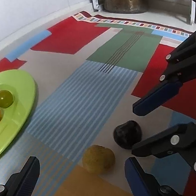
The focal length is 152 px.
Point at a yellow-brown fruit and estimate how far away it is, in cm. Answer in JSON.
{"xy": [98, 159], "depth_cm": 12.3}
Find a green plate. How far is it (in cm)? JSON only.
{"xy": [19, 85], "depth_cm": 23.4}
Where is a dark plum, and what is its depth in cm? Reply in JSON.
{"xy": [127, 134], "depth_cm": 13.3}
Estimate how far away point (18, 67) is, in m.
0.309
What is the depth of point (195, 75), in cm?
10.1
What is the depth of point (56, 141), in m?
0.169
